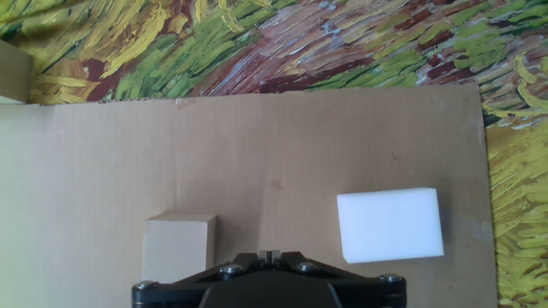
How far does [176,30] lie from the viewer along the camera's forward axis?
445 millimetres

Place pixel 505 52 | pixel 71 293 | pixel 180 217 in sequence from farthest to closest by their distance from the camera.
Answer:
pixel 505 52, pixel 71 293, pixel 180 217

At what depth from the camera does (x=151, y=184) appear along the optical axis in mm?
429

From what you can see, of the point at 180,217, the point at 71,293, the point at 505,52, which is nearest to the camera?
the point at 180,217

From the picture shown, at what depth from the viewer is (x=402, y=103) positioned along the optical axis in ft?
1.456

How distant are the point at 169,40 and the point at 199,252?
24.1cm

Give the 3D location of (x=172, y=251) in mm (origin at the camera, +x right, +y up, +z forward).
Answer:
(-98, -95, 364)

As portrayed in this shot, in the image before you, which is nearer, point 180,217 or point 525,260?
point 180,217

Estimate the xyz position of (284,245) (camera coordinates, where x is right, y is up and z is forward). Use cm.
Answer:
(0.9, -10.5, 42.6)

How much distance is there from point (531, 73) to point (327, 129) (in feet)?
0.821

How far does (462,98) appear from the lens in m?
0.446

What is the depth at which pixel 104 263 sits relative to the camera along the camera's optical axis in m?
0.422

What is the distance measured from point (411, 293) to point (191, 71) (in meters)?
0.351

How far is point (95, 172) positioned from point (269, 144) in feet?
0.637

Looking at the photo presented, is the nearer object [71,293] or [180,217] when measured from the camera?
[180,217]

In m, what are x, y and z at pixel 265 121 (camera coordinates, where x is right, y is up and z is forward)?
(-0.012, 0.034, 0.437)

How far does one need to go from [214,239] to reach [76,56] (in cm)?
25.7

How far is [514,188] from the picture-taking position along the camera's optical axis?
0.446 meters

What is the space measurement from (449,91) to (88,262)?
0.446 metres

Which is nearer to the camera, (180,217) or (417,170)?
(180,217)

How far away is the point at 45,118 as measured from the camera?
0.431 m

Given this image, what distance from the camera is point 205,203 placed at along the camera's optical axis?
0.428 m

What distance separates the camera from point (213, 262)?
1.372ft
